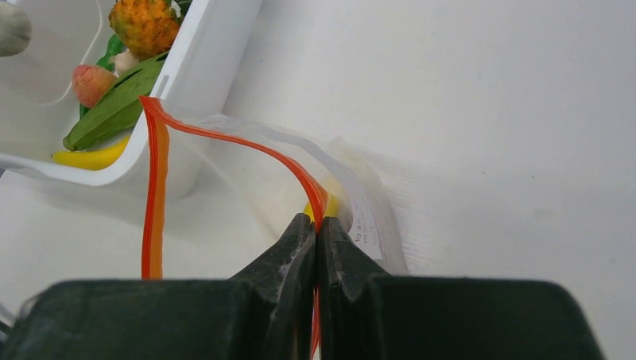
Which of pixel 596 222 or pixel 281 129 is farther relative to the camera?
pixel 281 129

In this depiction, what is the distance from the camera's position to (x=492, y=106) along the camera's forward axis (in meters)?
0.412

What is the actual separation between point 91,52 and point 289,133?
0.388 metres

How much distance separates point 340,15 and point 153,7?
0.271m

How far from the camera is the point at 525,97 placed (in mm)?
407

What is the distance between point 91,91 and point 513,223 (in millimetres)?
597

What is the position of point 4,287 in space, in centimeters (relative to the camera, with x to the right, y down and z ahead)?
(-44.7, 15.3, 49.0)

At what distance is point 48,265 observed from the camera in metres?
0.485

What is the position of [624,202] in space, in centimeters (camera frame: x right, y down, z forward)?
(31.6, 2.3, 34.6)

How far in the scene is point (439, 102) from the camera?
0.430 metres

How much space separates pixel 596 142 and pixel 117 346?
47.5 centimetres

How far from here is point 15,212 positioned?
0.534 meters

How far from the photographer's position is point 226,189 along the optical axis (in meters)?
0.457

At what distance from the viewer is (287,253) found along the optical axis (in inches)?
3.93

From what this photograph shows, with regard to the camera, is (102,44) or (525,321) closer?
(525,321)

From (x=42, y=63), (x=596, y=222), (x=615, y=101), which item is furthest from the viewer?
(x=42, y=63)

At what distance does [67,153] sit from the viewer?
0.508 metres

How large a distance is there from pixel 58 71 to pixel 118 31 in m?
0.125

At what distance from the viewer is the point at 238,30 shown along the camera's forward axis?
1.571 feet

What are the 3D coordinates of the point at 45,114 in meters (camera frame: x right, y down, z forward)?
(-0.412, -0.099, 0.519)

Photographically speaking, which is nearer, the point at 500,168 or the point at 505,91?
the point at 500,168

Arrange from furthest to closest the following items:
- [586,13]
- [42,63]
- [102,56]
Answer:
[102,56] → [42,63] → [586,13]

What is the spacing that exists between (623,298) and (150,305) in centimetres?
43.2
